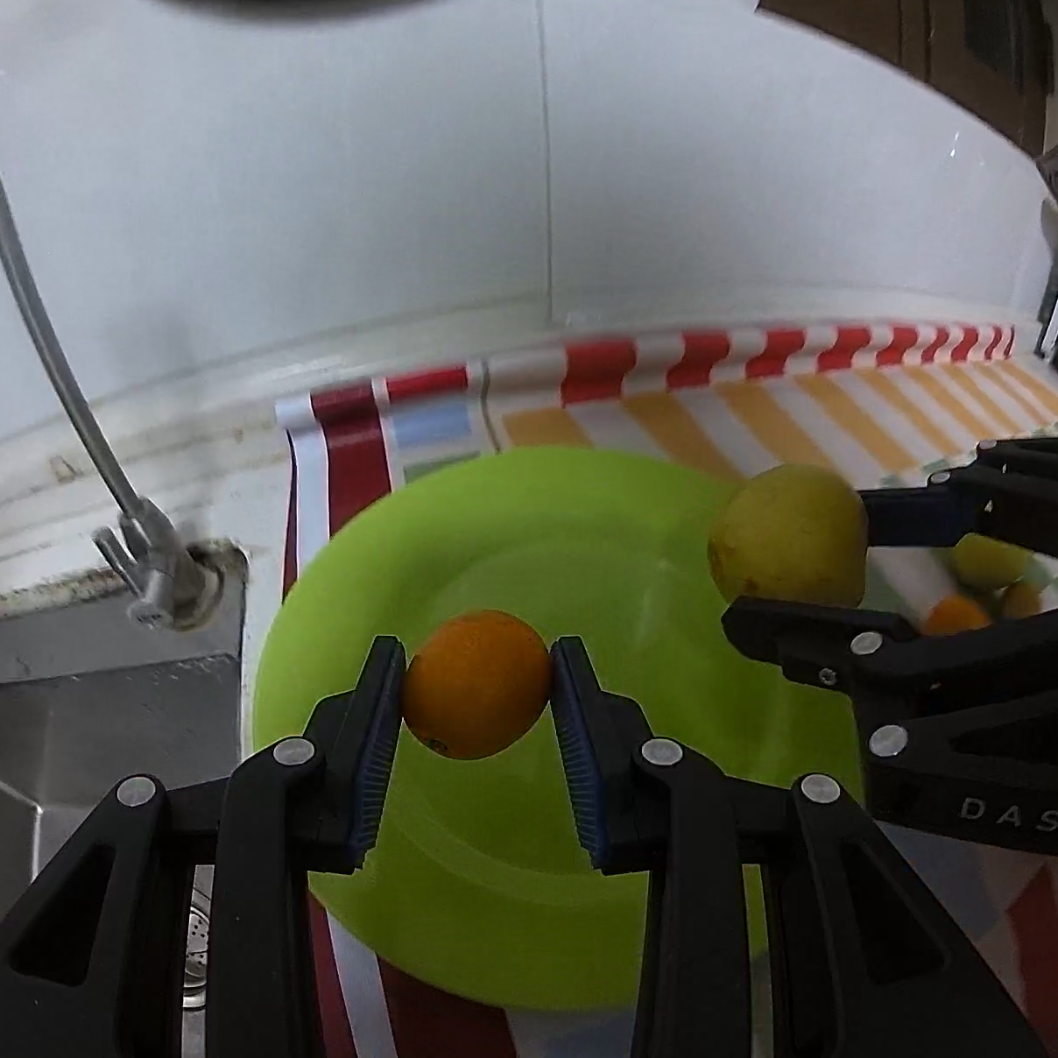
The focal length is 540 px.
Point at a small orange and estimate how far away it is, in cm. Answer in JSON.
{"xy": [475, 692], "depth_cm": 10.3}
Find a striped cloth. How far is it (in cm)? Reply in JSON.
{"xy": [884, 403], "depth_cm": 30.3}
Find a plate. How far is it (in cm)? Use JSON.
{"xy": [480, 893], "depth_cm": 12.5}
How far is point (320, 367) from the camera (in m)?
0.27
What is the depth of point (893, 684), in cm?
7.6
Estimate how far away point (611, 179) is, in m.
0.24
